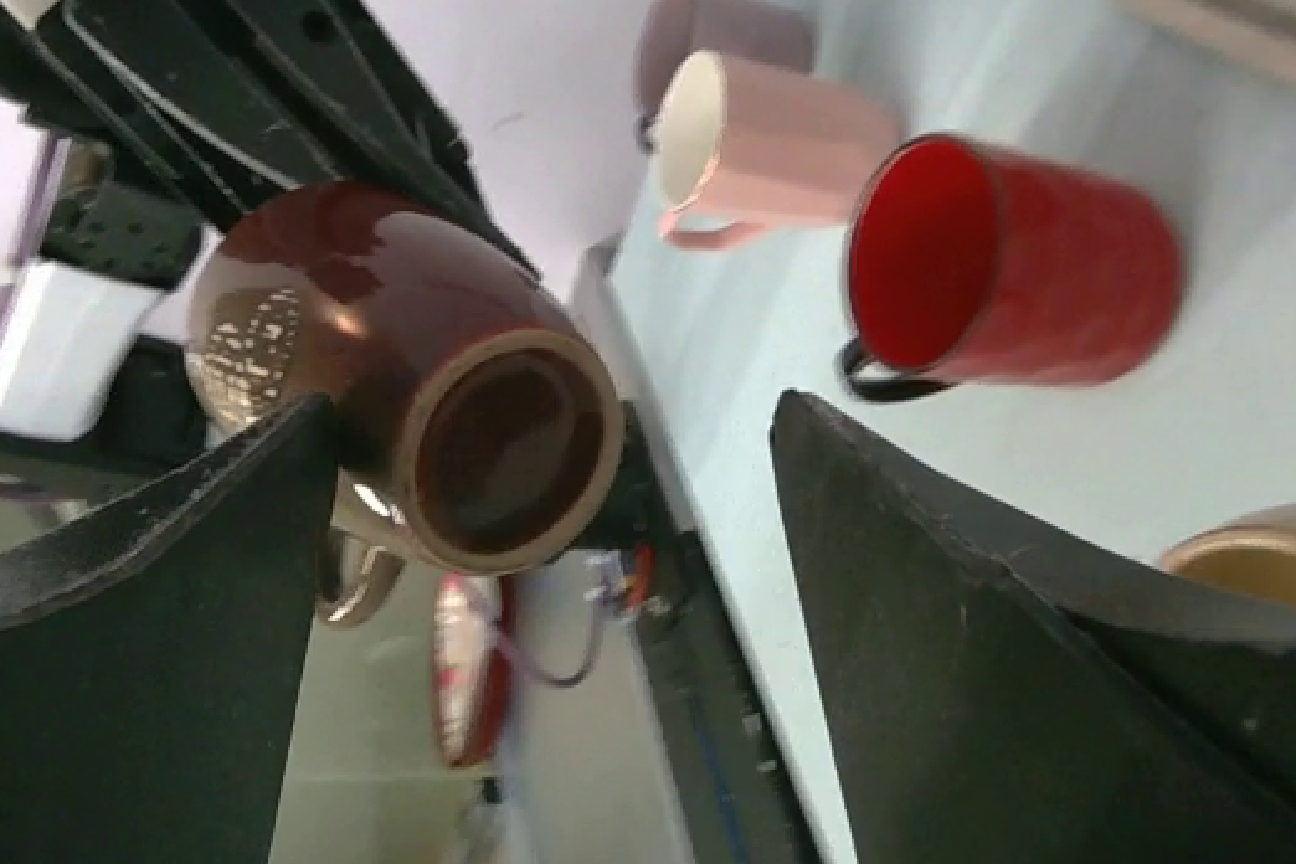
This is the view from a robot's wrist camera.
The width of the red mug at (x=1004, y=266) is 7.9cm.
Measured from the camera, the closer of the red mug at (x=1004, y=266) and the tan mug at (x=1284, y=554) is the tan mug.
